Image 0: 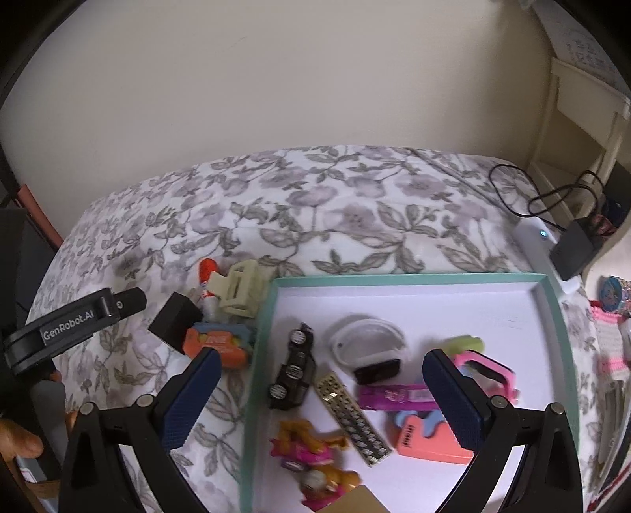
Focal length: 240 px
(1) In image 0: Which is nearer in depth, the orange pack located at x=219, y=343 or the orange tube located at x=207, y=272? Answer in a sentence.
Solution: The orange pack sits closer.
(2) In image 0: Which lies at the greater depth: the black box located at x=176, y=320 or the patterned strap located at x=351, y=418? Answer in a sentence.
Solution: The black box is farther.
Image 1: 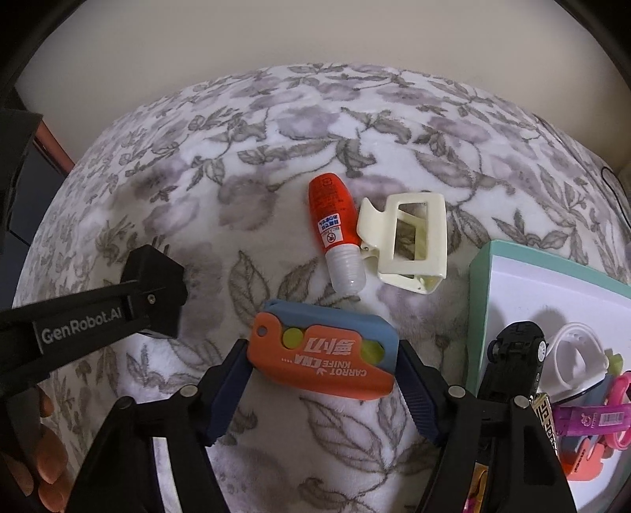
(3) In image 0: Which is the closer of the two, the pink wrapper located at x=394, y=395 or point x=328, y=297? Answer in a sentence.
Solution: The pink wrapper located at x=394, y=395 is closer to the camera.
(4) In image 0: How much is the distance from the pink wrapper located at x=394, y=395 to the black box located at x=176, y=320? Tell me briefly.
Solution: Around 201 millimetres.
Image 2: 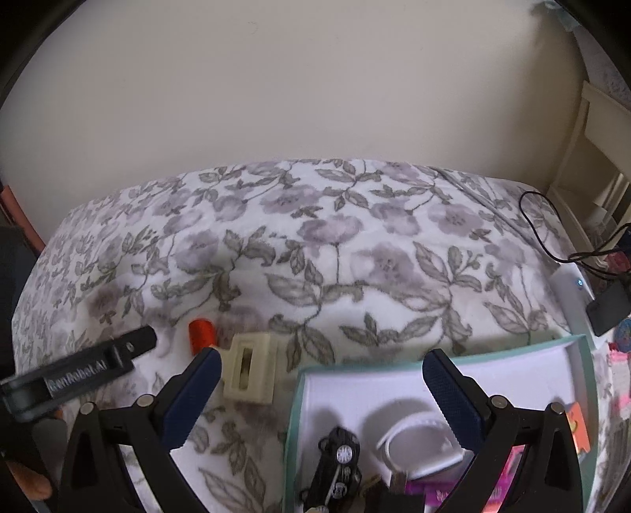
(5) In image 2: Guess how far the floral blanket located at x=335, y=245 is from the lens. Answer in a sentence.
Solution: The camera is 246 millimetres from the floral blanket located at x=335, y=245.
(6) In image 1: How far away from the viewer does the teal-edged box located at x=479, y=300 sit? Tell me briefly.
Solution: 100 millimetres or so.
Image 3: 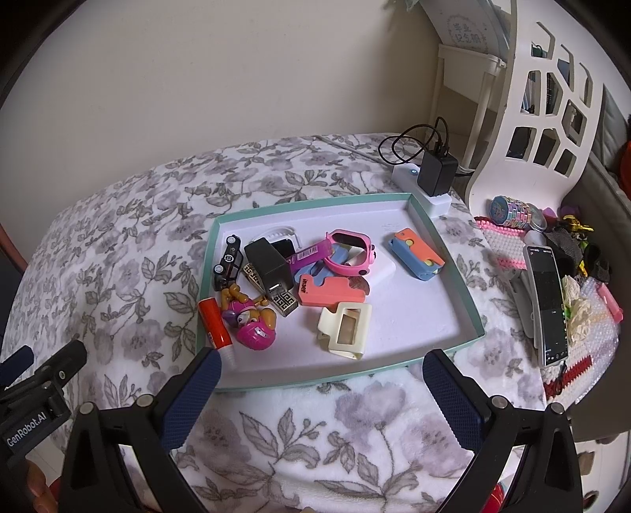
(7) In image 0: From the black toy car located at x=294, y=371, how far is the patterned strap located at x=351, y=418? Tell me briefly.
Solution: About 55 millimetres.
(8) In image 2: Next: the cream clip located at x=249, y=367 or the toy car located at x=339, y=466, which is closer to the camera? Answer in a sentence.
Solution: That would be the toy car.
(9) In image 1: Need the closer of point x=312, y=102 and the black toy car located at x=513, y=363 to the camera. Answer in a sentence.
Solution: The closer one is the black toy car located at x=513, y=363.
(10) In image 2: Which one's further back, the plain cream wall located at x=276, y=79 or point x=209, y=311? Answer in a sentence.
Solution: The plain cream wall located at x=276, y=79 sits farther back.
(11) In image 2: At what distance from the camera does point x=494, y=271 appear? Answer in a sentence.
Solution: Its depth is about 212 millimetres.
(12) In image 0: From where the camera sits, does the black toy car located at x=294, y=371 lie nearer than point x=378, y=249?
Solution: Yep
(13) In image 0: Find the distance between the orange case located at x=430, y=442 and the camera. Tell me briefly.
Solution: Looks like 129 millimetres.
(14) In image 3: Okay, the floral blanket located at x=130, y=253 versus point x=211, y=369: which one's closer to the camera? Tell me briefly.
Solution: Should be point x=211, y=369.
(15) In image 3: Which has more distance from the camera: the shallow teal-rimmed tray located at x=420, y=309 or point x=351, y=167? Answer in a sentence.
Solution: Point x=351, y=167 is further away.
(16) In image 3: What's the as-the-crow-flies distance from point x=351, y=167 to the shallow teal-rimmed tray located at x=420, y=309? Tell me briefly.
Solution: About 297 millimetres, straight-line.
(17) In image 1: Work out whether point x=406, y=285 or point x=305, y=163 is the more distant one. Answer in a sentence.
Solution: Point x=305, y=163 is farther.
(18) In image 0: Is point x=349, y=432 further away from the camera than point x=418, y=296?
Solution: Nope
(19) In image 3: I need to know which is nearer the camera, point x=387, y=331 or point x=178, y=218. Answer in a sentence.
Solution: That's point x=387, y=331.
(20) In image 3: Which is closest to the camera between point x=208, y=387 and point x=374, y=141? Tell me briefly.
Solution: Looks like point x=208, y=387.
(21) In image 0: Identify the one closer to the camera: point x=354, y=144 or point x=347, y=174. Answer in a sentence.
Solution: I'd say point x=347, y=174.
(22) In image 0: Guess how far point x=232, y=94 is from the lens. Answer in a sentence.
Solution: The camera is 350 millimetres from point x=232, y=94.
